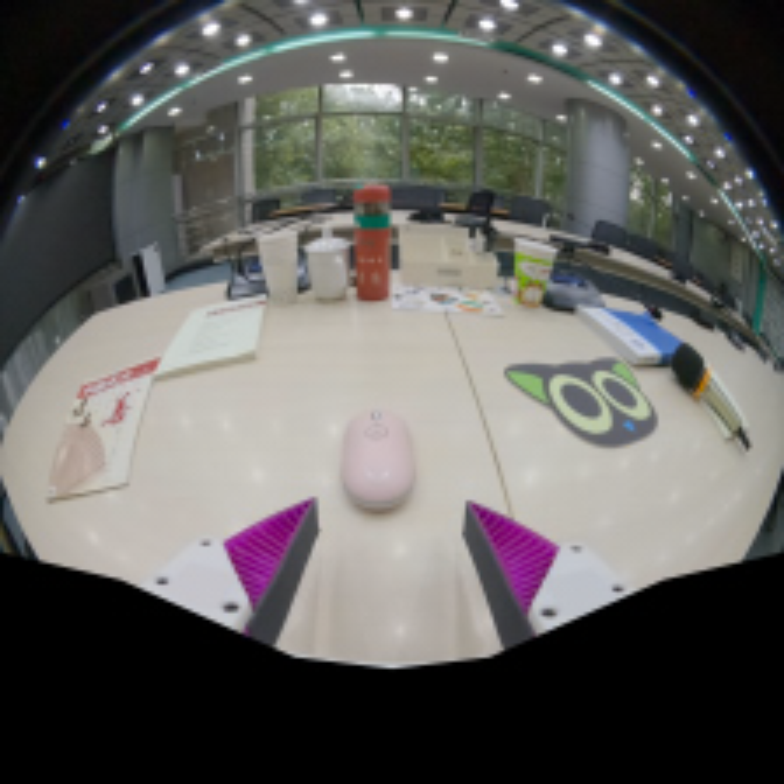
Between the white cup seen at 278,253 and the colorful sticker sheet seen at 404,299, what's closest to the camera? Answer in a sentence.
Between the white cup seen at 278,253 and the colorful sticker sheet seen at 404,299, the one closer to the camera is the white cup.
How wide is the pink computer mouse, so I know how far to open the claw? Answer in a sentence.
The pink computer mouse measures 53 millimeters across.
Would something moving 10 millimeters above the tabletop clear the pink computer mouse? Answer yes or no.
no
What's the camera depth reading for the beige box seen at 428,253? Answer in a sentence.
The distance between the lens and the beige box seen at 428,253 is 639 millimeters.
